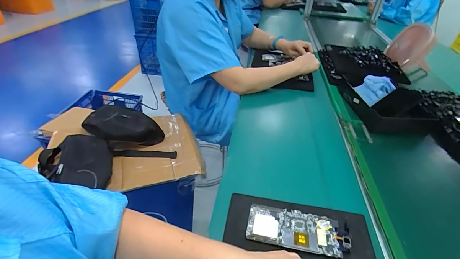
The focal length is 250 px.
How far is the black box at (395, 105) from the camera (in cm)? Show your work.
Endpoints: (338, 86), (438, 124)
Physical size: about 32.8 cm
Size in pixels = sqrt((438 - 338)^2 + (124 - 86)^2) = 107 px
Depth = focal length * physical size / size in pixels = 250 * 32.8 / 107 = 76.6 cm
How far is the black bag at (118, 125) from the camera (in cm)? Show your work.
Endpoints: (81, 123), (164, 134)
Physical size: about 29.1 cm
Size in pixels = sqrt((164 - 81)^2 + (134 - 123)^2) = 84 px
Depth = focal length * physical size / size in pixels = 250 * 29.1 / 84 = 86.6 cm
